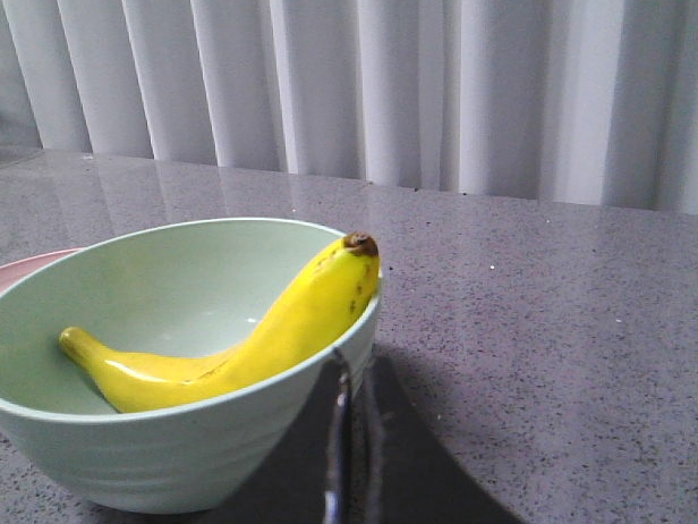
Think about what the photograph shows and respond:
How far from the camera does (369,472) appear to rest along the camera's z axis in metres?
0.075

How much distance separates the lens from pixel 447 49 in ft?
2.146

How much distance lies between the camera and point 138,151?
100.2 centimetres

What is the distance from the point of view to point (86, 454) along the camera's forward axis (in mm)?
202

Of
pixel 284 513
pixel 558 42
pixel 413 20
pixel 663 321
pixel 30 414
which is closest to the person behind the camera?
pixel 284 513

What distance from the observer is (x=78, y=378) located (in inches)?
11.87

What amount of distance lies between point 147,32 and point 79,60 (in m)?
0.194

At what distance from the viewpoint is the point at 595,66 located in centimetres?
57.4

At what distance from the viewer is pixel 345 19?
2.295ft

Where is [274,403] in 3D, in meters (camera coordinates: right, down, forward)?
(-0.028, 0.052, 0.208)

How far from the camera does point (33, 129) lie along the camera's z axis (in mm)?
1153

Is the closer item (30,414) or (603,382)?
(30,414)

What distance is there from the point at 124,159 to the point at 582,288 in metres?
0.834

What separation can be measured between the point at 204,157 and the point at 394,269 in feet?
1.778

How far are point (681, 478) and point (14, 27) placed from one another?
3.994 ft

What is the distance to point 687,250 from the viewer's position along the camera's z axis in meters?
0.501

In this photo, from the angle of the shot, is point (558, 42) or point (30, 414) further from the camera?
point (558, 42)

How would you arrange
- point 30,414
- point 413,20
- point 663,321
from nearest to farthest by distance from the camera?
1. point 30,414
2. point 663,321
3. point 413,20

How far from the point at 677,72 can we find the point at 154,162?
0.779 metres

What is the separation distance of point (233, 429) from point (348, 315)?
7.4cm

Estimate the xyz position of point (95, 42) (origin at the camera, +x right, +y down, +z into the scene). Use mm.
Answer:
(-430, -372, 940)

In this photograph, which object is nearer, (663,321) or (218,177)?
(663,321)

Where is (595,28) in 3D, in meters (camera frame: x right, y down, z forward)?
(0.249, -0.235, 0.560)
